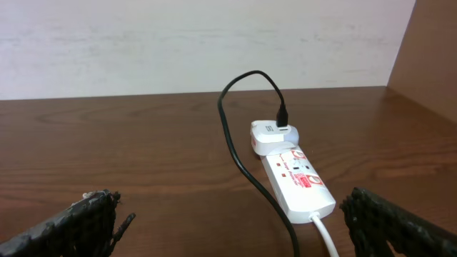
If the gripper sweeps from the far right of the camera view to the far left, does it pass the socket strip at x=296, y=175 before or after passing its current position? before
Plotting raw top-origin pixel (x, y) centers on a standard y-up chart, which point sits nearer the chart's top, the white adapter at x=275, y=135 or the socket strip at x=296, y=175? the socket strip
